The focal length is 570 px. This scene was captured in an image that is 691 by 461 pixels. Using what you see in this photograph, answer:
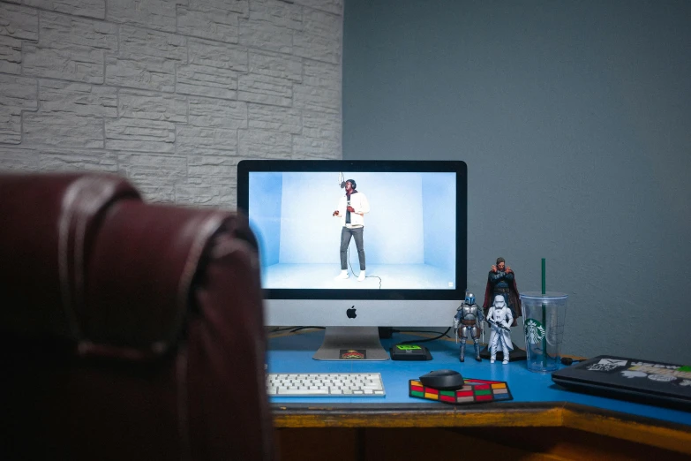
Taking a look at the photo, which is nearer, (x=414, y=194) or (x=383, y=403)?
(x=383, y=403)

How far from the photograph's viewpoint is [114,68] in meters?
1.69

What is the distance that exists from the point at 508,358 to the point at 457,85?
95cm

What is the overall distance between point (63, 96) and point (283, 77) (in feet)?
2.42

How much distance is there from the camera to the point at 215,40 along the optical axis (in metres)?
1.89

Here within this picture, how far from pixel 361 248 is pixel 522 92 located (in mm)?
751

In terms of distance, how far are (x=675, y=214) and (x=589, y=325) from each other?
0.39 m

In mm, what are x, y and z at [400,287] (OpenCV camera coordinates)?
(139, 145, 1458)

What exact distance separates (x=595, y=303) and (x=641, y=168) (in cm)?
40

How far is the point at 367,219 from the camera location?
147 cm

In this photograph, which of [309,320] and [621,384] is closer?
[621,384]

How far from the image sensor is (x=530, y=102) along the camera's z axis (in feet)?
5.72

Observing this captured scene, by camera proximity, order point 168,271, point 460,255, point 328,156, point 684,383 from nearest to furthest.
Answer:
point 168,271
point 684,383
point 460,255
point 328,156

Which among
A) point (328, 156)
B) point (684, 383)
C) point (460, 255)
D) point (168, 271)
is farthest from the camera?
point (328, 156)

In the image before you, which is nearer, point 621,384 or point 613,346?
point 621,384

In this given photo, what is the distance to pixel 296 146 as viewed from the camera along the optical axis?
6.82 feet

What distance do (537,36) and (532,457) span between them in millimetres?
1185

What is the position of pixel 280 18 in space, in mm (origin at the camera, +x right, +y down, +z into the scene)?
(-231, -751, 2031)

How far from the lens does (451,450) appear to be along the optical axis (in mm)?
1507

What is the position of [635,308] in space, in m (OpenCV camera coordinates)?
(0.79, 0.21, 1.57)

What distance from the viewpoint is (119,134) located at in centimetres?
170

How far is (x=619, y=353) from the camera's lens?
5.24 feet

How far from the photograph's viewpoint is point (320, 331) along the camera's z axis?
177 centimetres
